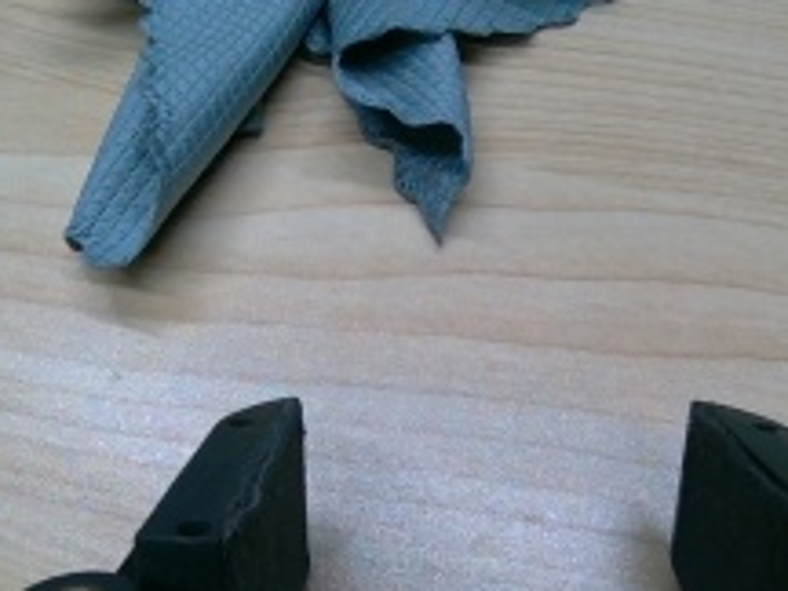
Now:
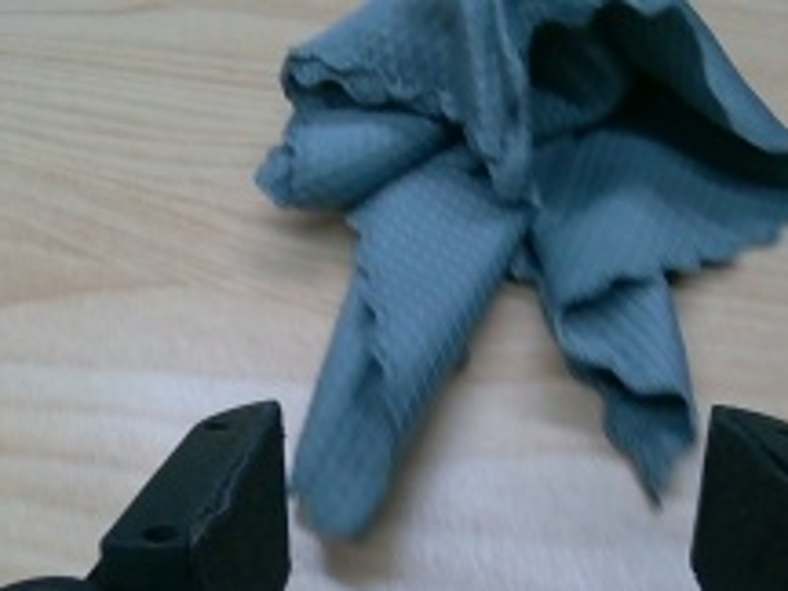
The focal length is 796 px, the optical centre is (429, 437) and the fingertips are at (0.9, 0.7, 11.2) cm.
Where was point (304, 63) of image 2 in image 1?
out of view
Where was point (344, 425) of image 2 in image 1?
[124, 174]
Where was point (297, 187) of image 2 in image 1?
out of view
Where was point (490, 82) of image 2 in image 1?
out of view
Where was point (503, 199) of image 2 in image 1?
out of view
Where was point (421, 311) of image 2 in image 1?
[203, 64]
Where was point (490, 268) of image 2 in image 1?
[279, 31]
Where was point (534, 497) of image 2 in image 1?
[320, 242]
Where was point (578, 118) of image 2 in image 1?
out of view
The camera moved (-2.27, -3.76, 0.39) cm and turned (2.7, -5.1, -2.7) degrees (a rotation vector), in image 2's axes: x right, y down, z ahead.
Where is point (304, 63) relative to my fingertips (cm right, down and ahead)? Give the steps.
Match in image 1: out of view, so can't triangulate
Estimated depth ≈ 16.2 cm
Right of the camera = (x - centre x) · depth / focal length = (304 - 429) · 16.2 / 796 = -2.5 cm
Down from the camera = (y - centre y) · depth / focal length = (63 - 437) · 16.2 / 796 = -7.6 cm
Offset = (right, down, depth) - fingertips = (-2.5, -7.6, 16.2) - (0.9, 0.7, 11.2) = (-3.4, -8.3, 5.0) cm
Between the fingers? no
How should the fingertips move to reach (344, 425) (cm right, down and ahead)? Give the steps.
Match in image 1: (124, 174)
Lens distortion: small
Without the rotation = (124, 174) rotated by (-2.7, 5.1, 2.7) degrees = (218, 210)
Parallax in y = 210 - 425 = -215 px
Pixels from centre = 210 - 437 = -227 px
Depth = (focal length · move down - pixels from centre · move ahead) / parallax = (796 · (-3.76) - (-227) · 0.39) / (-215) = (-2992.96 - (-88.53)) / (-215) = -2904.43 / (-215) = 13.5 cm
Right of the camera = (x - centre x) · depth / focal length = (344 - 429) · 13.5 / 796 = -1.4 cm
Down from the camera = (y - centre y) · depth / focal length = (425 - 437) · 13.5 / 796 = -0.2 cm
Offset = (right, down, depth) - fingertips = (-1.4, -0.2, 13.5) - (0.9, 0.7, 11.2) = (-2.3, -0.9, 2.3) cm
Between the fingers? no
